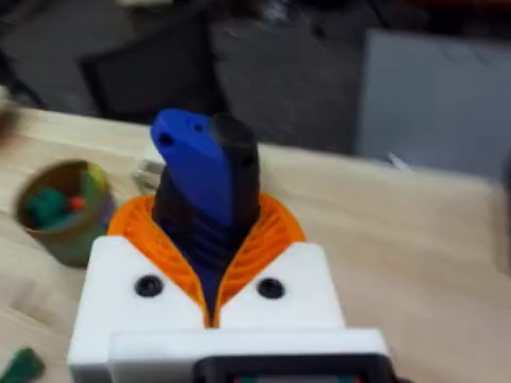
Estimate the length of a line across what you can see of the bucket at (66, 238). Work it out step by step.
Physical size: about 13.2 cm
Edges: (40, 242), (103, 172)
Size in the image = sqrt((103 - 40)^2 + (242 - 172)^2) = 94 px
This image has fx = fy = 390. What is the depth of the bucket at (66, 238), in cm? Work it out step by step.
Distance from the camera = focal length * physical size / size in the image = 390 * 13.2 / 94 = 54.8 cm
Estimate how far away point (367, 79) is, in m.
1.427
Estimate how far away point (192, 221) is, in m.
0.170
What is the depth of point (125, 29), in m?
3.732
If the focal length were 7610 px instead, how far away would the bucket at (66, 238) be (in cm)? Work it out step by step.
Distance from the camera = focal length * physical size / size in the image = 7610 * 13.2 / 94 = 1068.6 cm
